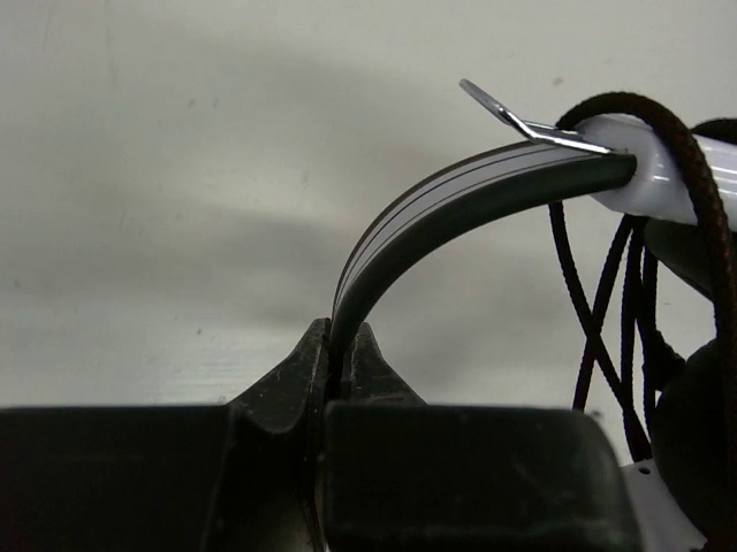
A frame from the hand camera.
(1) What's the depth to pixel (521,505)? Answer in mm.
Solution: 30 millimeters.
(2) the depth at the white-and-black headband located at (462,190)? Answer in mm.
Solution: 101 millimeters.
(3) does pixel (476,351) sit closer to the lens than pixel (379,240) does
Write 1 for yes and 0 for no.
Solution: 0
